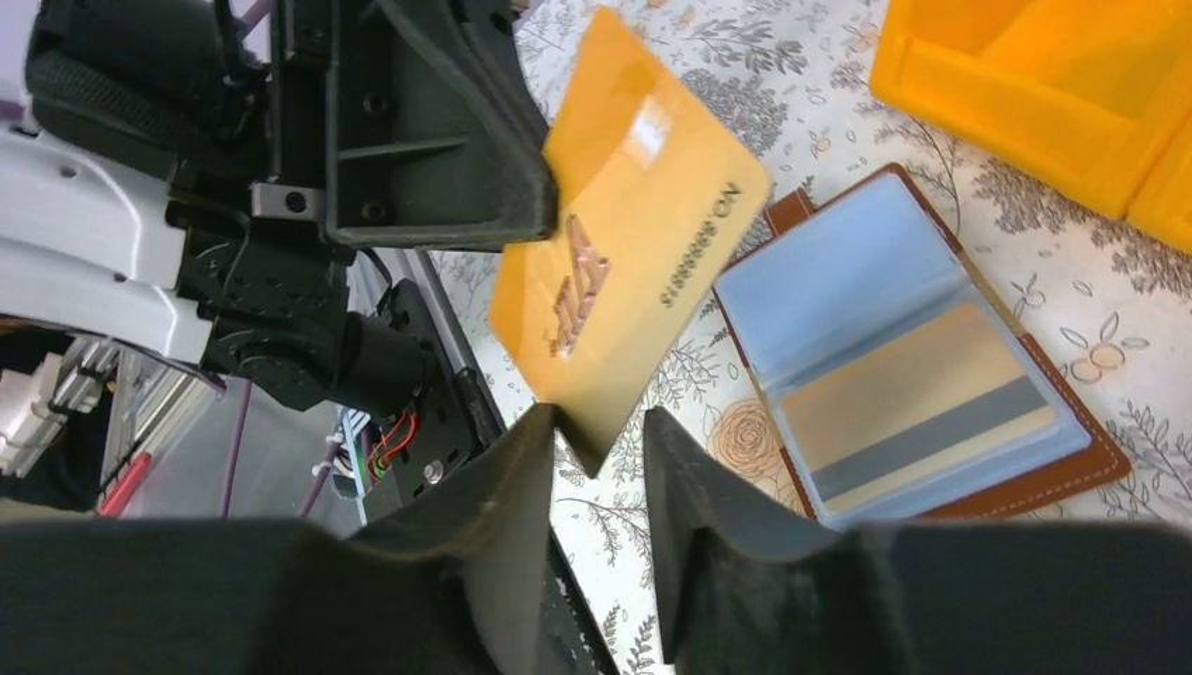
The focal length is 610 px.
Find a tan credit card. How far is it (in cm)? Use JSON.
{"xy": [664, 186], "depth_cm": 10.3}
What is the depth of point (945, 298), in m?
0.240
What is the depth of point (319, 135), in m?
0.181
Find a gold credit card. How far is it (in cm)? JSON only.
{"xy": [936, 397], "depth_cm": 22.9}
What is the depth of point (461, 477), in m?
0.096
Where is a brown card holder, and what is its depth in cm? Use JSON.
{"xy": [1090, 467], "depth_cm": 19.8}
